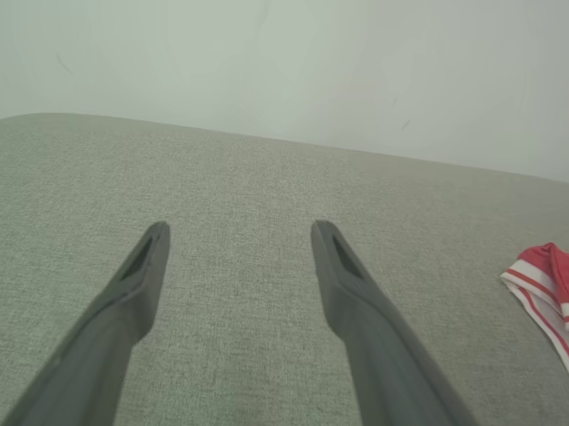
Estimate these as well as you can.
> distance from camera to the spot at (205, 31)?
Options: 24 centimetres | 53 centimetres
53 centimetres
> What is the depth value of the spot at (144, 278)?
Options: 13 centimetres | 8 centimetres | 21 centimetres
8 centimetres
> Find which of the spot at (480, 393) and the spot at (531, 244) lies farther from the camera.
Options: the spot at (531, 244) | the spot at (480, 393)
the spot at (531, 244)
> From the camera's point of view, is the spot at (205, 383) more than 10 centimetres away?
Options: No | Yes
Yes
